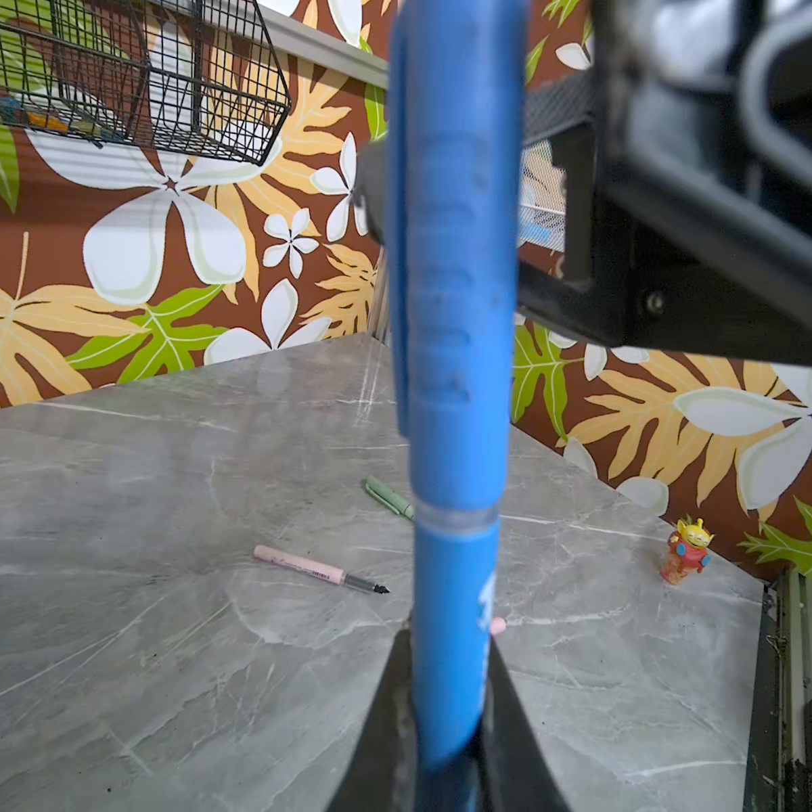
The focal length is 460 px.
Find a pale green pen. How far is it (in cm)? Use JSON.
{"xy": [373, 486], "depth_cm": 50.6}
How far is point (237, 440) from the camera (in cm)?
52.1
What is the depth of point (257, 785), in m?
0.273
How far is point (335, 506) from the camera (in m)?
0.476
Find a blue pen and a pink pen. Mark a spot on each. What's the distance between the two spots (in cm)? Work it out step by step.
Blue pen: pixel (459, 40), depth ≈ 4.3 cm
Pink pen: pixel (265, 553), depth ≈ 39.9 cm
Offset in the image plane ≈ 22.0 cm
Depth offset = 39.9 - 4.3 = 35.6 cm
Straight-line distance = √(offset in the image plane² + depth offset²) = √(22.0² + 35.6²) = 41.8 cm
